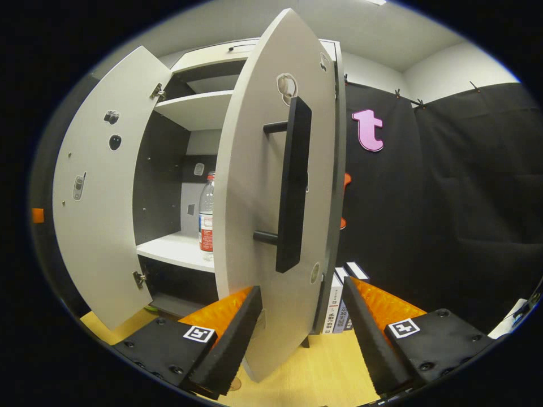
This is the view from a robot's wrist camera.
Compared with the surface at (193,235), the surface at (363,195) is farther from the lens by 0.121 metres.
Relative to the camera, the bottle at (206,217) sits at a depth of 0.347 metres.
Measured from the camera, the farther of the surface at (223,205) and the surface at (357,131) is the surface at (357,131).
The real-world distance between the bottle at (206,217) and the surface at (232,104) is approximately 0.284 metres.
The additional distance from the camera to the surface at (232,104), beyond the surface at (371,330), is 0.064 metres.
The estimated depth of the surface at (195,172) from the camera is 0.605 metres.
